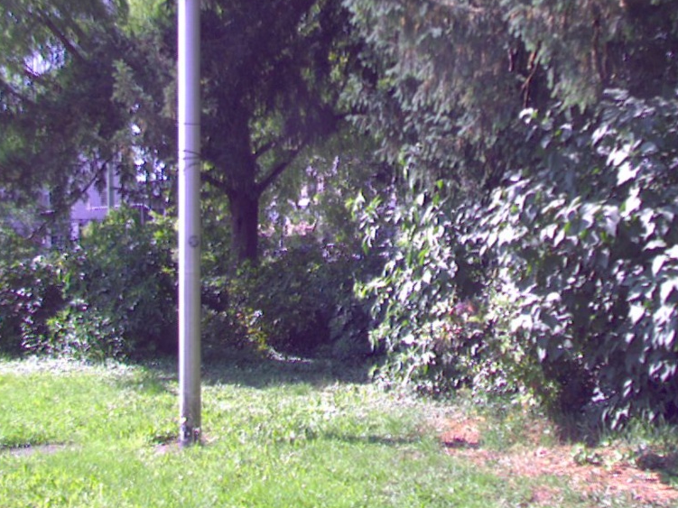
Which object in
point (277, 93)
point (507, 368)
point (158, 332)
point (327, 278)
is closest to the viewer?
point (507, 368)

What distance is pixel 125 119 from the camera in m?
10.5

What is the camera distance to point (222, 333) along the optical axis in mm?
11193

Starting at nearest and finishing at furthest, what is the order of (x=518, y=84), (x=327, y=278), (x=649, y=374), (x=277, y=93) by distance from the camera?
(x=518, y=84) → (x=649, y=374) → (x=277, y=93) → (x=327, y=278)

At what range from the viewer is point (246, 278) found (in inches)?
557

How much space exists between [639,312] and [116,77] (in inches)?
288

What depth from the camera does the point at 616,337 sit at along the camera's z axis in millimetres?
5278

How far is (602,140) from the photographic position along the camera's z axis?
4.76m

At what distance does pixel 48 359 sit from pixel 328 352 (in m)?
3.39

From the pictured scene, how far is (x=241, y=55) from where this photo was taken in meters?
10.5

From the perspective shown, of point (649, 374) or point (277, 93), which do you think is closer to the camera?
point (649, 374)

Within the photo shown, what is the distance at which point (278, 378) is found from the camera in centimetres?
983

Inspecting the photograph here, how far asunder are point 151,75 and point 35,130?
4.58 ft

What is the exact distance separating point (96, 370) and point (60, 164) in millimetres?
2324

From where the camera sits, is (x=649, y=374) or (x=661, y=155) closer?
(x=661, y=155)

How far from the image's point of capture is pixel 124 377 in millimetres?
9659

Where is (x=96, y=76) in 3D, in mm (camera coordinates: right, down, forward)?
(-2880, -2056, 10821)

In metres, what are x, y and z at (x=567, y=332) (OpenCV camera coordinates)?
(1.20, 0.40, 4.69)

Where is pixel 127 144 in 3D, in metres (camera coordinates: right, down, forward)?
(-2.22, -1.12, 9.63)

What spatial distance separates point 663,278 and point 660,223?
0.26 metres

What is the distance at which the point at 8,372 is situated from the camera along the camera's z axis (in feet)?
33.7

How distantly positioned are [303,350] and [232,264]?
16.4ft

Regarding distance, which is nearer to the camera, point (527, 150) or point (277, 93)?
point (527, 150)
